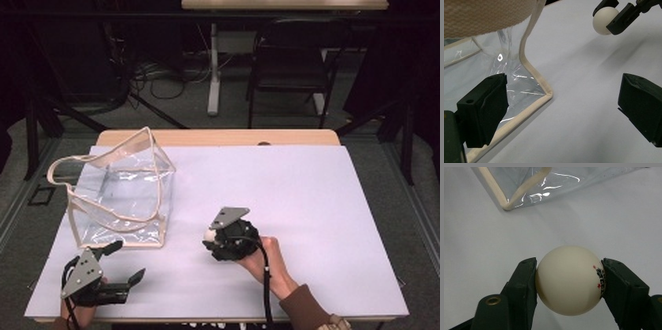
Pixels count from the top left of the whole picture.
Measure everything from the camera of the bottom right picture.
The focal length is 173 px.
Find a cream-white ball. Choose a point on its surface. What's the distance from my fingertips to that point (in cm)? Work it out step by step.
Where the fingertips would meet: pixel (569, 271), depth ~ 11.2 cm
Cream-white ball: pixel (569, 280), depth ~ 7.0 cm
Forward = object depth - fingertip depth = 7.0 - 11.2 = -4.2 cm
Right of the fingertips ~ -0.3 cm
Down from the fingertips ~ 0.1 cm
Distance = sqrt(forward**2 + right**2 + down**2) = sqrt((-4.2)**2 + (-0.3)**2 + 0.1**2) = 4.2 cm
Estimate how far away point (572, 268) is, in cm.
7.1
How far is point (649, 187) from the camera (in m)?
0.251
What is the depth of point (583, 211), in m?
0.215
